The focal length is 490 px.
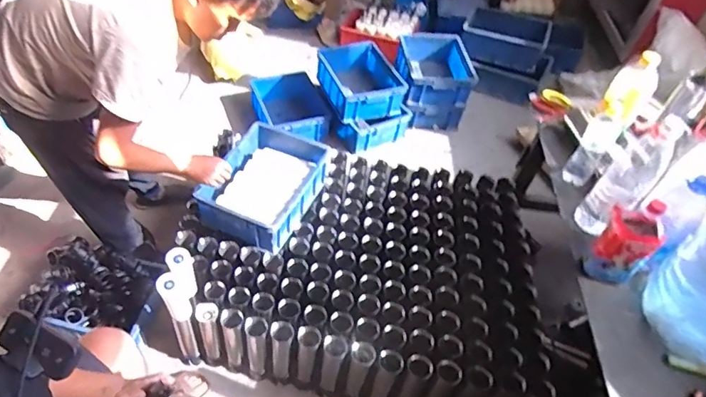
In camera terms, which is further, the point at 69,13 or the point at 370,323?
the point at 370,323

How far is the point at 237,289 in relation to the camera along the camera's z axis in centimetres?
144.3

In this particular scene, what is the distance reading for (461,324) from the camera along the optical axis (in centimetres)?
145.6

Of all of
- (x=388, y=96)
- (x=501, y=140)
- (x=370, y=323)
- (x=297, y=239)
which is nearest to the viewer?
(x=370, y=323)

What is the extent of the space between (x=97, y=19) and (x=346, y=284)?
98.4cm

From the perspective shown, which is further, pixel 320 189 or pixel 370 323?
pixel 320 189

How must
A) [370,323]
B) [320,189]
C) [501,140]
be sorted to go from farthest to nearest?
[501,140] > [320,189] > [370,323]

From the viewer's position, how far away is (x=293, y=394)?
1538 millimetres

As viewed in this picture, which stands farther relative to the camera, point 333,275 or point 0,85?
point 333,275

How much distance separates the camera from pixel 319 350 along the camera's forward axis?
1376 mm

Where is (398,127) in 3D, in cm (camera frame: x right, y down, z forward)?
(20.6, -34.4, 245.9)

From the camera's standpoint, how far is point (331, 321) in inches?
55.58

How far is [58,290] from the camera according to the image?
150.5 centimetres

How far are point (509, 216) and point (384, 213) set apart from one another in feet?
1.444

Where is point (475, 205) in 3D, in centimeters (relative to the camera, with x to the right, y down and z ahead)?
(42.2, 2.9, 182.9)

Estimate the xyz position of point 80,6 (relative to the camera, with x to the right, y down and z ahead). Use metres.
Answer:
(-0.589, -0.416, 0.985)

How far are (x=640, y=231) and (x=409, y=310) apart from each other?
60.3 centimetres

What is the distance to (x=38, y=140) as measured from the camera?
1.283m

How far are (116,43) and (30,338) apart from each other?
2.210ft

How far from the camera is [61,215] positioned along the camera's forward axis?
195.4cm

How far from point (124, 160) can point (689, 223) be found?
4.234 ft

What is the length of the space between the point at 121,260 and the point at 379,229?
89.0cm

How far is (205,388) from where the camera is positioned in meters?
1.505
